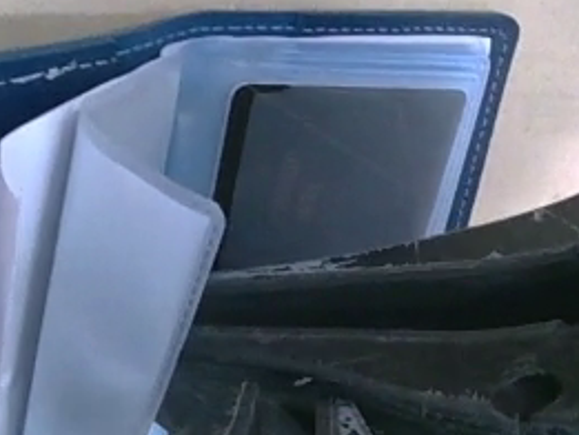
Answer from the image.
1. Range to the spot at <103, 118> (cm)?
Depth: 14.7 cm.
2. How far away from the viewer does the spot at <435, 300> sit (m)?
0.154 m from the camera.
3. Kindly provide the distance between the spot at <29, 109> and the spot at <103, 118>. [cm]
About 1.5 cm, straight-line.
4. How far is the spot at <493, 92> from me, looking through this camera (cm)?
It's roughly 21.4 cm from the lens.
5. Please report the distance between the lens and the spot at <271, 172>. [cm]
It's 18.6 cm away.
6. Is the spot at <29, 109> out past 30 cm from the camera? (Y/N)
N
